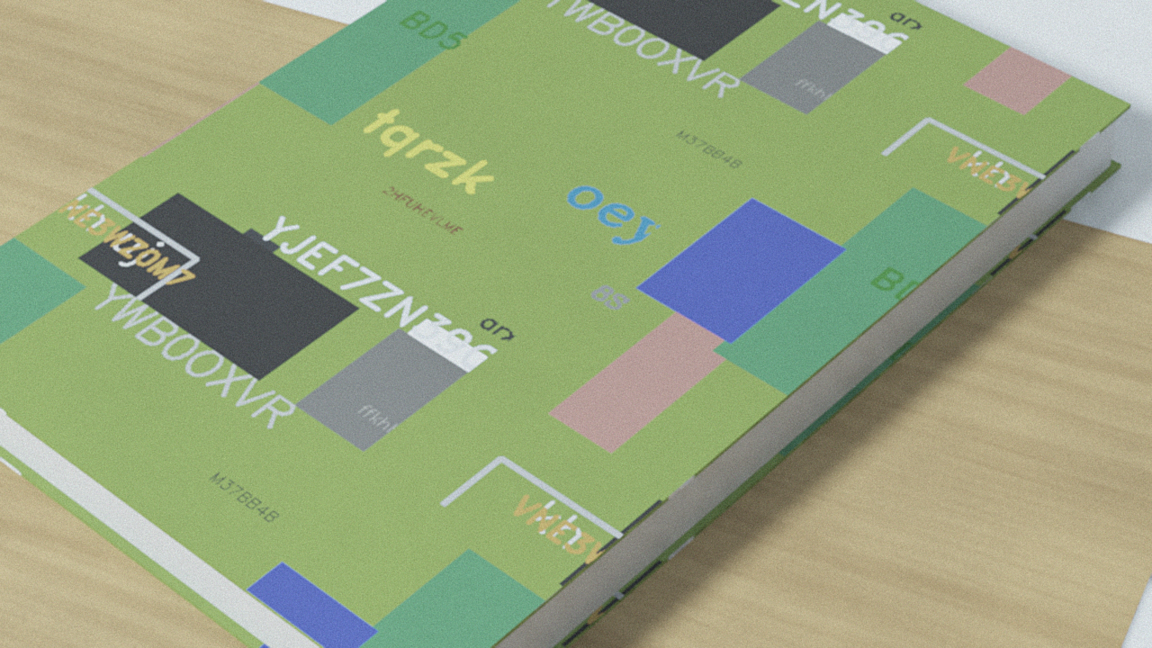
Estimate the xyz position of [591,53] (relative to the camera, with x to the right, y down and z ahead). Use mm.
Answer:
(3, -56, 532)

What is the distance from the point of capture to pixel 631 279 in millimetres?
481

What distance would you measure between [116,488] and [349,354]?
1.97 inches

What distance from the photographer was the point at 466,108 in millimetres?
519

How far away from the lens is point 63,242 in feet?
1.614

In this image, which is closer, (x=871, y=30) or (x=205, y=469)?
(x=205, y=469)

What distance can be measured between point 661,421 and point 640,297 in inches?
1.28

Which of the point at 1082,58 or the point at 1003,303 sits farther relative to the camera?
the point at 1082,58

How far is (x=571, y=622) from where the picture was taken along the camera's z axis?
1.437 feet

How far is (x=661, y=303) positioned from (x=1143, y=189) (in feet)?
0.369

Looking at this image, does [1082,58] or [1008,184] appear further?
[1082,58]

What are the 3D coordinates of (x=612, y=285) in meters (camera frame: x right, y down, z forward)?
(0.007, -0.007, 0.480)

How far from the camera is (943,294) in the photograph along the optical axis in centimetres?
49.3

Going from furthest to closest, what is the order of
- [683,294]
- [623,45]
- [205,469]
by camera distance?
[623,45]
[683,294]
[205,469]

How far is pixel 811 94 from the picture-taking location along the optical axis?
1.707ft

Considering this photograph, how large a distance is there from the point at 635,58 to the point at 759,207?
0.173ft

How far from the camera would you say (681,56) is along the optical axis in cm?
53.0

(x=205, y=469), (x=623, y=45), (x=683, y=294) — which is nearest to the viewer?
(x=205, y=469)

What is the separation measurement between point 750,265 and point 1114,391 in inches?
2.82

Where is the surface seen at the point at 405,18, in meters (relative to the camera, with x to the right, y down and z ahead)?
(-0.036, -0.064, 0.542)

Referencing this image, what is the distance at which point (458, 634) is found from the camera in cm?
41.9

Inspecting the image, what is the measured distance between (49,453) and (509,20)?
0.468ft

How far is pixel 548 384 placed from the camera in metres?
0.461
